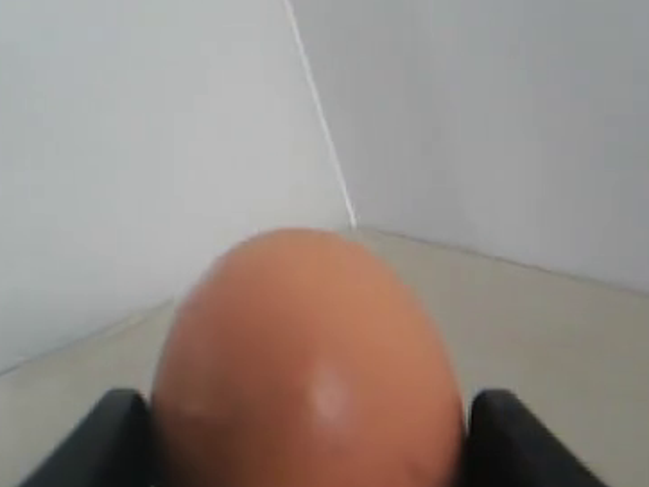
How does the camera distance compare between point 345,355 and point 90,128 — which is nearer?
point 345,355

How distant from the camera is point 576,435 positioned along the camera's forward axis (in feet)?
1.38

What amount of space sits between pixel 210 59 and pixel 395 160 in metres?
0.19

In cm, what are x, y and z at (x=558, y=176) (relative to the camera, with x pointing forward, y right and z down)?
(57.8, 15.3, -4.4)

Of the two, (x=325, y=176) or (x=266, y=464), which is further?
(x=325, y=176)

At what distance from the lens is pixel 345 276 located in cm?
11.3

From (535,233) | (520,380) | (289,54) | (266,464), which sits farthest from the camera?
(289,54)

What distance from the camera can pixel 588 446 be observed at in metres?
0.41

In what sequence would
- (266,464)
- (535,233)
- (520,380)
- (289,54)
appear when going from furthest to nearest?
1. (289,54)
2. (535,233)
3. (520,380)
4. (266,464)

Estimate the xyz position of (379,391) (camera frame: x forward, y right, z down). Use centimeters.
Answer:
(10.4, 0.6, 1.7)

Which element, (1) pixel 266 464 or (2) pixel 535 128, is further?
(2) pixel 535 128

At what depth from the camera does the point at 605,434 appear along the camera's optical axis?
1.366 feet

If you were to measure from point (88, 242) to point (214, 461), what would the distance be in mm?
693

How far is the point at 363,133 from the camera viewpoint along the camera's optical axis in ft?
2.62

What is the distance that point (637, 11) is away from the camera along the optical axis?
466 mm

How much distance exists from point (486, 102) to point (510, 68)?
41 millimetres

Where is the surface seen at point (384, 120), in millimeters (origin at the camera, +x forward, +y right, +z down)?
(754, 51, -105)

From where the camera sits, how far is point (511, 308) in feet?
1.96

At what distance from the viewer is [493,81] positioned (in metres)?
0.60

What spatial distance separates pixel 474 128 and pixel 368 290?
1.787ft

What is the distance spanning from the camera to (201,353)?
4.28 inches

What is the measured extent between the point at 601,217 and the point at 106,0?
1.459 feet
